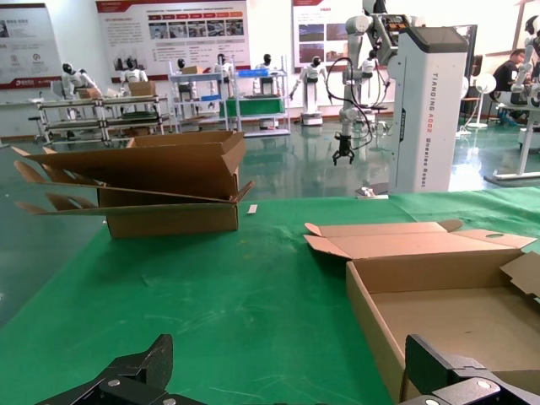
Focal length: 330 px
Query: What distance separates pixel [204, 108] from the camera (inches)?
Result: Roughly 213.9 in.
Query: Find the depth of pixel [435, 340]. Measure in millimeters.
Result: Roughly 369 mm.
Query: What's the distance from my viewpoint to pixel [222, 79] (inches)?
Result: Roughly 197.5 in.
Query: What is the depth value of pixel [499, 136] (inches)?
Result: Roughly 199.4 in.
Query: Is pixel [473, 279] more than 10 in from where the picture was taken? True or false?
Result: True.
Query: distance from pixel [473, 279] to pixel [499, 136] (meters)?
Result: Roughly 5.782 m.
